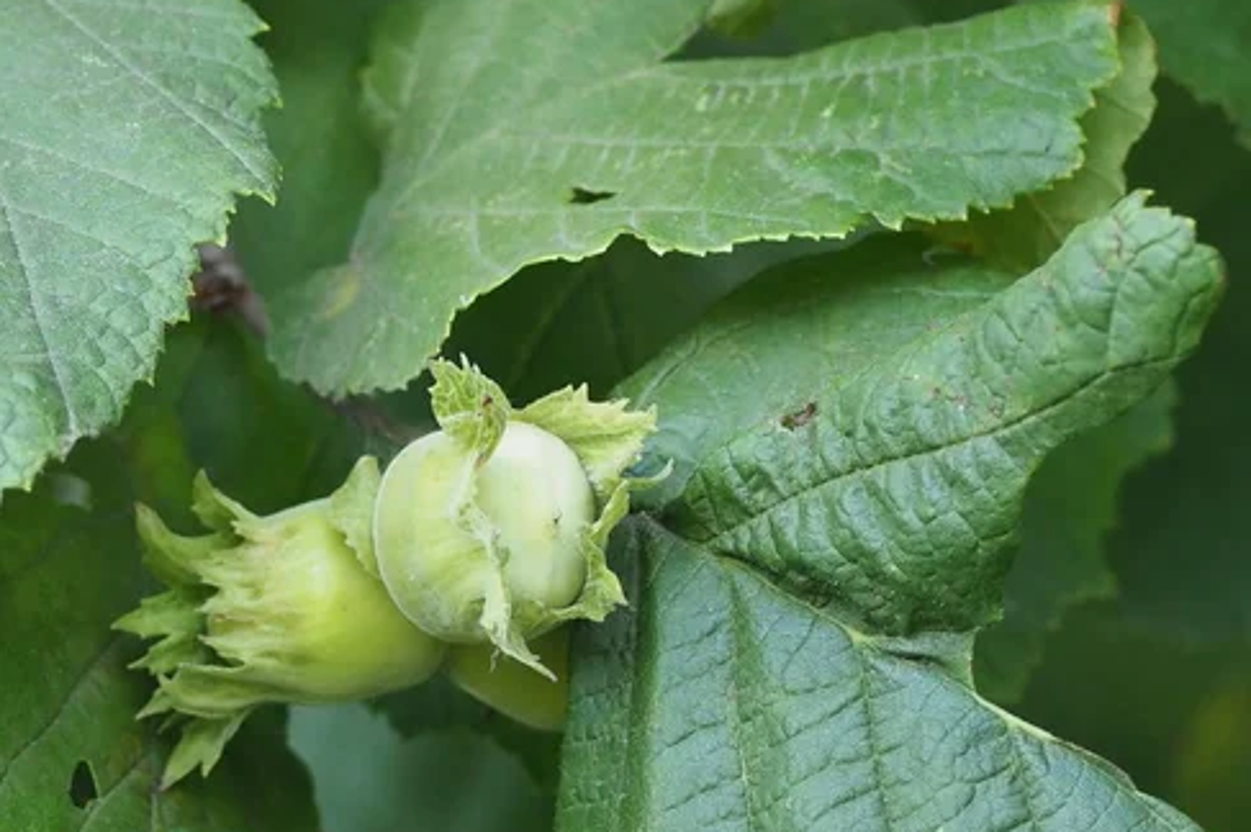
Prompt: So how far away from us is the large leaf near 946,430 in this picture? A rough figure will do.
Response: 10 inches.

Prompt: Please tell me the depth of the unripe green hazelnut near 271,615 as seen from the camera. A rough figure will do.
Response: 10 inches.

Prompt: Estimate the distance between the camera and the green leaf near 664,147. A rough figure will do.
Response: 11 inches.

Prompt: depth of the spot at pixel 29,776
A rough figure will do.
Response: 11 inches.

Prompt: Compute the depth of the spot at pixel 702,722 in camera coordinates. A rough figure will do.
Response: 10 inches.

Prompt: I need to know which is nearer the camera, the spot at pixel 1170,14 or the spot at pixel 1021,175.
Response: The spot at pixel 1021,175.

